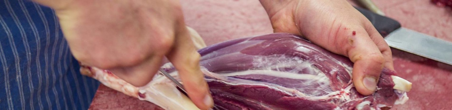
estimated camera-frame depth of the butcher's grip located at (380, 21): 49 centimetres
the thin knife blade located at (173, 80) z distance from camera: 38 centimetres
